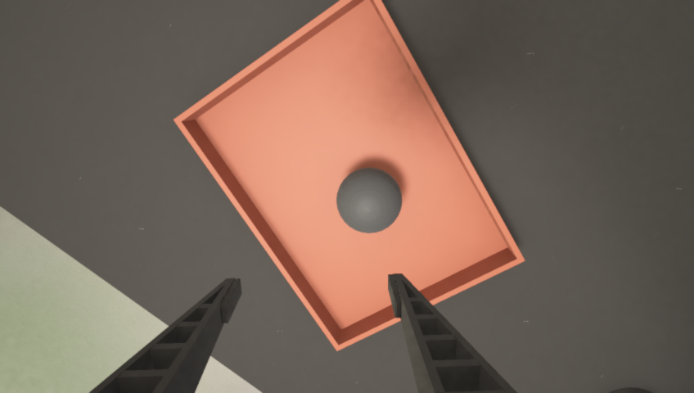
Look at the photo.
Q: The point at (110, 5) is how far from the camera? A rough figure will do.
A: 39 centimetres
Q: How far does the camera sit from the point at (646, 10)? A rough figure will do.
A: 35 centimetres
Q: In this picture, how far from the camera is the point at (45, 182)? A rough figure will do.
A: 45 centimetres
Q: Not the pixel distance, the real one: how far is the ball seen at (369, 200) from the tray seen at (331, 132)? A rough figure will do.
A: 10 centimetres
